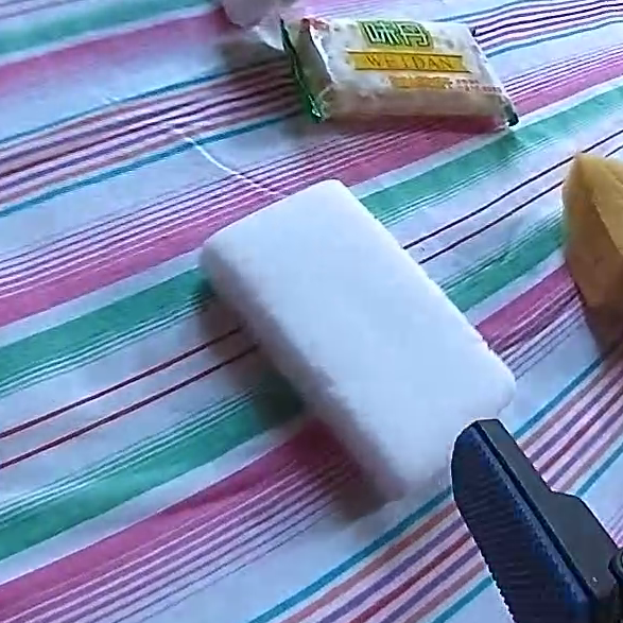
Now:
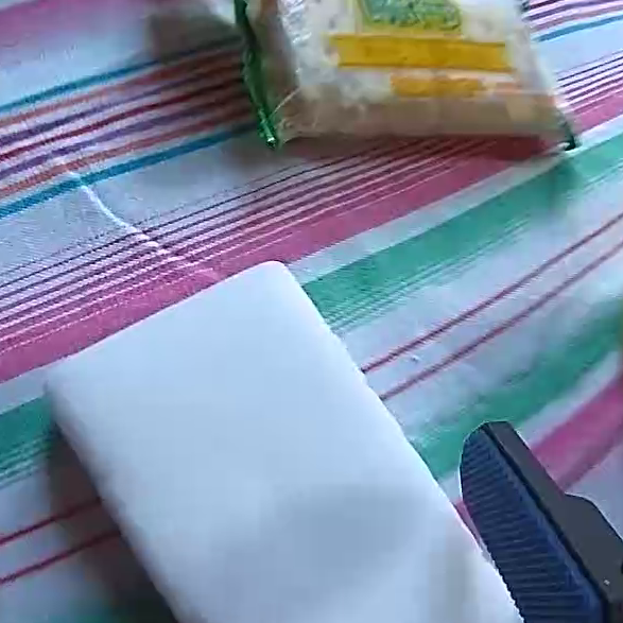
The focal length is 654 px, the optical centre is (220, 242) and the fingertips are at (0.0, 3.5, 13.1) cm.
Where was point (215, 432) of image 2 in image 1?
[318, 269]
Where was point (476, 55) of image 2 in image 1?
[443, 63]
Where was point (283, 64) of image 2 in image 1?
[319, 70]
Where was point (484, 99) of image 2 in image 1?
[451, 90]
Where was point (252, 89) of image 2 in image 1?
[300, 86]
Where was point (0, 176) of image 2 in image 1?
[139, 140]
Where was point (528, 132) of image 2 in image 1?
[482, 113]
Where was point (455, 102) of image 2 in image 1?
[432, 92]
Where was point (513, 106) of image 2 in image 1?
[471, 95]
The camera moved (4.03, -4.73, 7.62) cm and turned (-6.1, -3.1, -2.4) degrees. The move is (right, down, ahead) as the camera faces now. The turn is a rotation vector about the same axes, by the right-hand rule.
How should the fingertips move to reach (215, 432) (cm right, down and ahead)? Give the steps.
In image 1: (318, 269)
Lens distortion: small
Corrected for the turn = (318, 269) rotated by (6.1, 3.1, 2.4) degrees = (355, 204)
Parallax in y = 204 − 432 = -228 px
Pixels from centre = 204 − 242 = -38 px
Depth = (focal length × move down − pixels from centre × move ahead) / parallax = (654 × (-4.73) − (-38) × 7.62) / (-228) = (-3093.42 − (-289.56)) / (-228) = -2803.86 / (-228) = 12.3 cm
Right of the camera = (x − centre x) × depth / focal length = (215 − 220) × 12.3 / 654 = -0.1 cm
Down from the camera = (y − centre y) × depth / focal length = (432 − 242) × 12.3 / 654 = 3.6 cm
Offset = (right, down, depth) − fingertips = (-0.1, 3.6, 12.3) − (0.0, 3.5, 13.1) = (-0.1, 0.1, -0.8) cm
If I closed now, would that point be between the fingertips? yes
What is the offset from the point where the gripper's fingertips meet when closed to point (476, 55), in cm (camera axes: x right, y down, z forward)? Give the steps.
In image 1: (443, 63)
Lens distortion: noticeable, but triangulation still works here
Corrected for the turn = (443, 63) rotated by (6.1, 3.1, 2.4) degrees = (501, -8)
Parallax in y = -8 − 55 = -63 px
Pixels from centre = -8 − 242 = -250 px
Depth = (focal length × move down − pixels from centre × move ahead) / parallax = (654 × (-4.73) − (-250) × 7.62) / (-63) = (-3093.42 − (-1905)) / (-63) = -1188.42 / (-63) = 18.9 cm
Right of the camera ≈ 8.1 cm
Down from the camera ≈ -5.9 cm
Offset = (right, down, depth) − fingertips = (8.1, -5.9, 18.9) − (0.0, 3.5, 13.1) = (8.1, -9.4, 5.8) cm
If I closed now, would that point be between the fingertips? no
